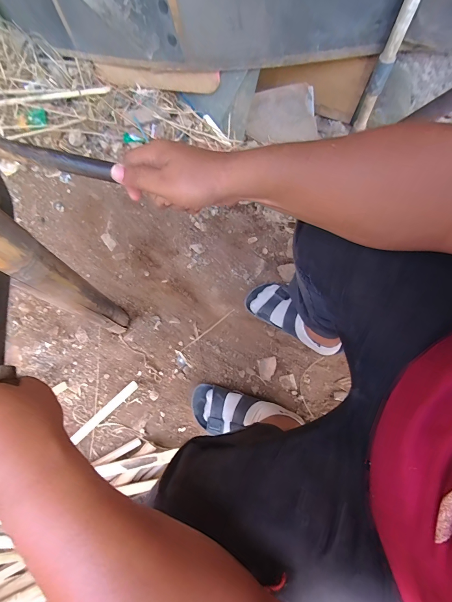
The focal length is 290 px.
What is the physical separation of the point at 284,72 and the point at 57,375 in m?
0.955

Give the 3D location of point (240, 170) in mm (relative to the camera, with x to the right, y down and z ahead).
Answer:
(15, -131, 289)

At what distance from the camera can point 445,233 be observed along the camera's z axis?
261mm

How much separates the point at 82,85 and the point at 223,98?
1.556 feet

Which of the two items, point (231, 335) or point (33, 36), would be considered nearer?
point (231, 335)

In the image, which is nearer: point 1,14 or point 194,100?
point 194,100

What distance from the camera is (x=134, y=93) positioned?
0.894 meters

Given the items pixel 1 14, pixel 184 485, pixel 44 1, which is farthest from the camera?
pixel 1 14

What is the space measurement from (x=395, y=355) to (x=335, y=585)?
0.813 feet

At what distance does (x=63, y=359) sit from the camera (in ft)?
2.526

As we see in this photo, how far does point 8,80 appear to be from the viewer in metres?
0.920

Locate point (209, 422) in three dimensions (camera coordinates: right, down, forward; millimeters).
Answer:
(-38, 282, 670)

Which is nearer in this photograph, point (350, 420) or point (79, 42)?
point (350, 420)

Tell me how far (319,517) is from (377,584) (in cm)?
8.9

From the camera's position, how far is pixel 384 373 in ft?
1.210

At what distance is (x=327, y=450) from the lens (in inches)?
13.58

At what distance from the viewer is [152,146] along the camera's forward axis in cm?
30.4

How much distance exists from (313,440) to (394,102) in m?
0.808

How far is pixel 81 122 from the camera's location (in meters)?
0.881

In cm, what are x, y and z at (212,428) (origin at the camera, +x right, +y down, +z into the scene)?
(-3.2, 29.5, 66.5)

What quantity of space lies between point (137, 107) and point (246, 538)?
105.6 cm

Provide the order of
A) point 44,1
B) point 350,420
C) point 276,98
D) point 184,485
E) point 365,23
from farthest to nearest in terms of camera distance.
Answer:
point 44,1
point 276,98
point 365,23
point 350,420
point 184,485

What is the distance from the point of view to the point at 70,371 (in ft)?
2.476
